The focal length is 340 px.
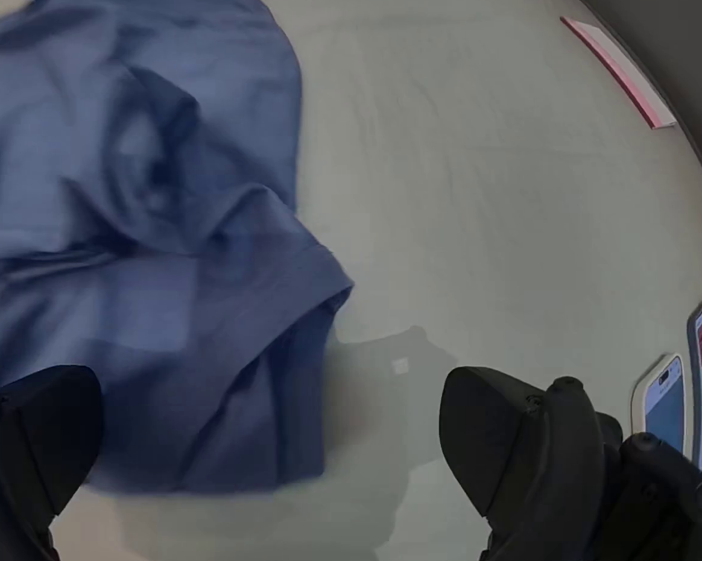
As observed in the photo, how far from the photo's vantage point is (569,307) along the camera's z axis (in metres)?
0.177

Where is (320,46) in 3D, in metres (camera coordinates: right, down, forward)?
(-0.014, -0.153, 0.189)

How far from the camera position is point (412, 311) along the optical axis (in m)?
0.150

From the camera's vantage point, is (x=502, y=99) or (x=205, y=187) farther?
(x=502, y=99)

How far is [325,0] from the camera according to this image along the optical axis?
0.695 feet

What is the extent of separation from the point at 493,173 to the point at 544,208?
0.042 metres

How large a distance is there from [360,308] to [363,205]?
0.049 meters

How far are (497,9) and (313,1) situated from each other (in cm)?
23.2

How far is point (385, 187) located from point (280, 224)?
0.199 ft

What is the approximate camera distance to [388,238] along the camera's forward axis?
15.7 centimetres

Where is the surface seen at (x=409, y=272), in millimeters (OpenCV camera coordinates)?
(26, -3, 155)

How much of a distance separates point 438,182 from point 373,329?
87 millimetres

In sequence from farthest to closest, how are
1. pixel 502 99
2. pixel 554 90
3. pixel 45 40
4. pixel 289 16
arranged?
1. pixel 554 90
2. pixel 502 99
3. pixel 289 16
4. pixel 45 40

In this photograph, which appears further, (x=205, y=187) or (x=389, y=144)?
(x=389, y=144)

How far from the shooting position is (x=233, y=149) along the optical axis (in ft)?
0.474

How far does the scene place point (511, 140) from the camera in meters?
0.206

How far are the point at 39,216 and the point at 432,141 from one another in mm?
233

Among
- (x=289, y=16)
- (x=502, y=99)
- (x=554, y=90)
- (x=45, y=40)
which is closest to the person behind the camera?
(x=45, y=40)

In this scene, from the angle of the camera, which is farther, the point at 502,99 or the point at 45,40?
the point at 502,99

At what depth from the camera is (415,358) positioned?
0.144 metres

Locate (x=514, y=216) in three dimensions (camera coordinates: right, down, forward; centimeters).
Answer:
(9.5, -3.3, 18.4)

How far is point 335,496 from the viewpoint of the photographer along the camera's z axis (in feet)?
0.392

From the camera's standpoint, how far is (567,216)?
199 millimetres
